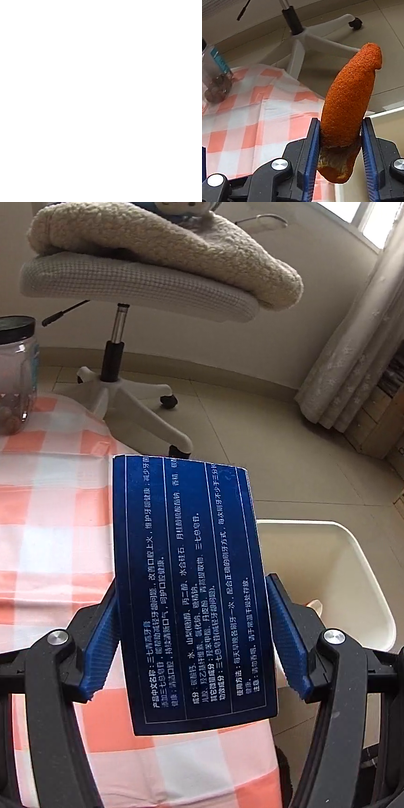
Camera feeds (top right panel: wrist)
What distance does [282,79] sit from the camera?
559 millimetres

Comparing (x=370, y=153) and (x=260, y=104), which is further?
(x=260, y=104)

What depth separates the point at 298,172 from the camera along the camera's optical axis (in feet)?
0.28

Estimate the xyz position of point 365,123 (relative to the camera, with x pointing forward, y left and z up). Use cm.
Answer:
(11.2, -3.4, -1.3)

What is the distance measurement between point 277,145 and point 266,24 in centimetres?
112.2

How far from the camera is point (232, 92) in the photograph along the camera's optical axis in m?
0.55

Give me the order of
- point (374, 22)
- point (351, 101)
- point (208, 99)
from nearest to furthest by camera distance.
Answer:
1. point (351, 101)
2. point (208, 99)
3. point (374, 22)

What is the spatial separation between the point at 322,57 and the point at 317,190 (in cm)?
71.9

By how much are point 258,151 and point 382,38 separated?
0.74 m

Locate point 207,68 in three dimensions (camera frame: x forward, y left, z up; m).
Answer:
(0.490, 0.243, 0.074)

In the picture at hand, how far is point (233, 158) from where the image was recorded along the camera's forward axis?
396 millimetres

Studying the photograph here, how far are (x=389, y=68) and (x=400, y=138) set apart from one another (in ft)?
1.52

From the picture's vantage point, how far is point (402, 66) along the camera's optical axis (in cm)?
70.7

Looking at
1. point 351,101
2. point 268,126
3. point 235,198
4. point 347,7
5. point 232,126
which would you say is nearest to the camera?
point 235,198

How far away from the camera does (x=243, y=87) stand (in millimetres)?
541

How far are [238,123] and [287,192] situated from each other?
1.335 feet

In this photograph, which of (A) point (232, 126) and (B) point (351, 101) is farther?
(A) point (232, 126)

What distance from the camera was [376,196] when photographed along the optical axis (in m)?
0.07

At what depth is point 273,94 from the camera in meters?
0.47

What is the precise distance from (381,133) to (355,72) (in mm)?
250

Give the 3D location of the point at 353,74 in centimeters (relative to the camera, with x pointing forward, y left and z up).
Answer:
(11.2, -2.7, 1.4)

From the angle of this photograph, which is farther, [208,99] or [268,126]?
[208,99]

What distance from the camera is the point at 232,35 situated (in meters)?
1.37
